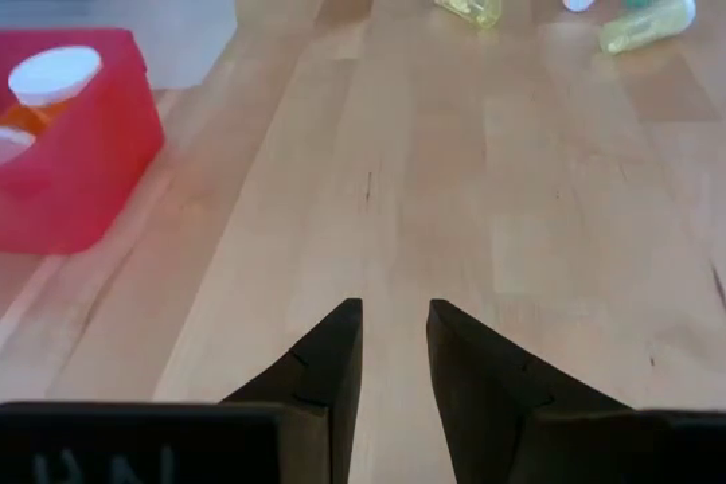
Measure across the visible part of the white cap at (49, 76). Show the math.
True span ~ 4.2 cm
Edges: (13, 89), (99, 60)
Span in pixels = sqrt((99 - 13)**2 + (89 - 60)**2) = 91 px
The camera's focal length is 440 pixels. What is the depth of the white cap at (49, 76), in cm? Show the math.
Distance = focal length * true span / span in pixels = 440 * 4.2 / 91 = 20.3 cm
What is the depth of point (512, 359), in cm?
7.3
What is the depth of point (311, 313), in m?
0.191
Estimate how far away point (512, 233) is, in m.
0.210
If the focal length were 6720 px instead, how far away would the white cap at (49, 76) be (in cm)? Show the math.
Distance = focal length * true span / span in pixels = 6720 * 4.2 / 91 = 310.2 cm
